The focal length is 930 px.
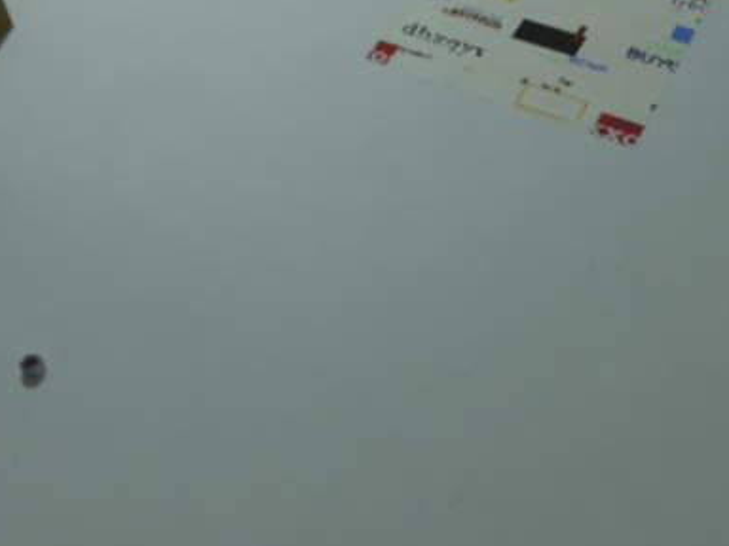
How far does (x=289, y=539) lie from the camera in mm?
477

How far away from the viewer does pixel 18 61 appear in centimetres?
71.5

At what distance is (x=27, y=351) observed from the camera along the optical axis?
1.808 ft

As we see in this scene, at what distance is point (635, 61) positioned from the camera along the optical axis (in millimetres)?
696
